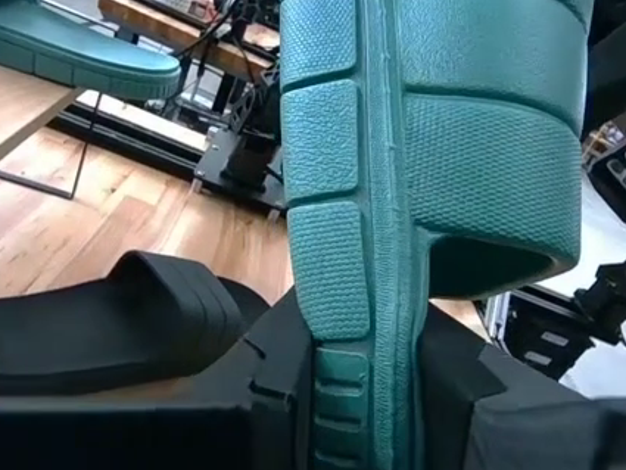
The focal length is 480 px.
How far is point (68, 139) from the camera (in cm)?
60.8
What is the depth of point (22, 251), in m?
0.41
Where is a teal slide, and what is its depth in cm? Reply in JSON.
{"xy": [433, 39], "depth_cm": 8.9}
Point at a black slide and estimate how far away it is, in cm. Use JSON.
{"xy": [136, 327], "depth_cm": 34.7}
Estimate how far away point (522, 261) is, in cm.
10.8
